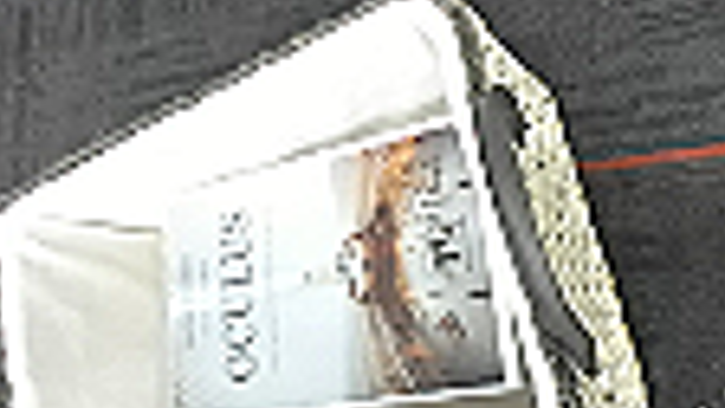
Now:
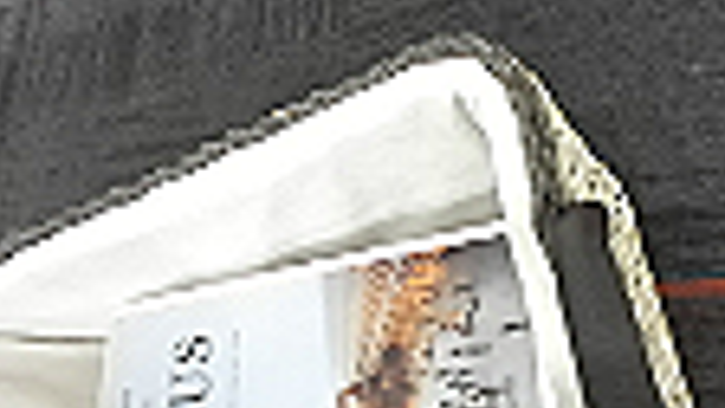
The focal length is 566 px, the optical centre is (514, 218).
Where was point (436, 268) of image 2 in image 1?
[410, 150]
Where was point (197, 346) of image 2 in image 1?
[236, 220]
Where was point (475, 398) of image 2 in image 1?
[439, 232]
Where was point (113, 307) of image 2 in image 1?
[167, 198]
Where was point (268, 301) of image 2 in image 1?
[289, 182]
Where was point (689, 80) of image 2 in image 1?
[600, 9]
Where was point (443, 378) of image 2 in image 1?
[417, 222]
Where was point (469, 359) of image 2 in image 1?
[434, 207]
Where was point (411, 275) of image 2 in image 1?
[392, 155]
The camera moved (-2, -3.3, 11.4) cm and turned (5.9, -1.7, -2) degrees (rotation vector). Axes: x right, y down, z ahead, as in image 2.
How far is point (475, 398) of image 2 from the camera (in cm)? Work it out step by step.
Same point in image 1: (439, 232)
Lens distortion: small
With the camera's turn undone = (439, 232) rotated by (-5.9, 1.7, 2) degrees = (454, 288)
Disparity in y = 288 - 398 = -110 px
Pixels from centre = 288 - 218 = 70 px
Depth = (focal length × move down - pixels from centre × move ahead) / disparity = (566 × (-3.3) - 70 × 11.4) / (-110) = (-1867.8 - 798) / (-110) = -2665.8 / (-110) = 24.2 cm
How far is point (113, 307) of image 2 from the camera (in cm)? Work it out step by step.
Same point in image 1: (167, 198)
Lens distortion: small
With the camera's turn undone = (167, 198) rotated by (-5.9, 1.7, 2) degrees = (189, 245)
Disparity in x = 189 - 113 = 76 px
Pixels from centre = 189 - 514 = -325 px
Depth = (focal length × move right - pixels from centre × move ahead) / disparity = (566 × (-2) - (-325) × 11.4) / 76 = (-1132 - (-3705)) / 76 = 2573 / 76 = 33.9 cm
